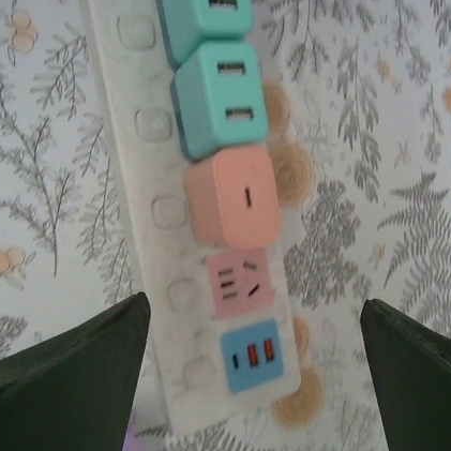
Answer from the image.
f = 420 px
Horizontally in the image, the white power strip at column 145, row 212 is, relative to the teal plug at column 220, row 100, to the left.
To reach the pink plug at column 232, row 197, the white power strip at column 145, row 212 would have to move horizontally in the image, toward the right.
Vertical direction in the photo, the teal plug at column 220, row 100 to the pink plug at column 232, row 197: down.
